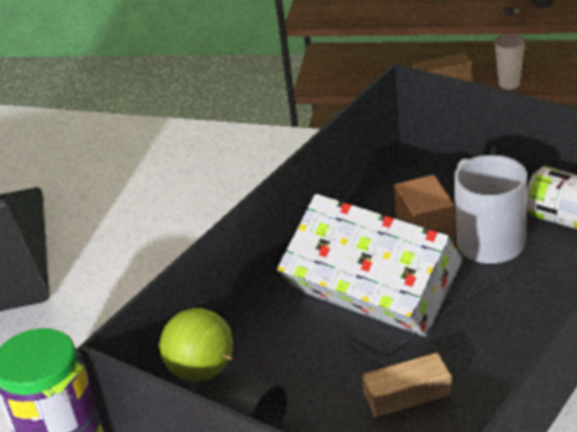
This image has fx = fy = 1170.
Relative to the camera, the block located at 407,384 sits at a depth of 3.8 ft.
Relative to the camera, the box located at 371,263 sits at a depth of 4.2 ft.
Relative to the camera, the jar located at 49,405 sits at a depth of 3.6 ft.
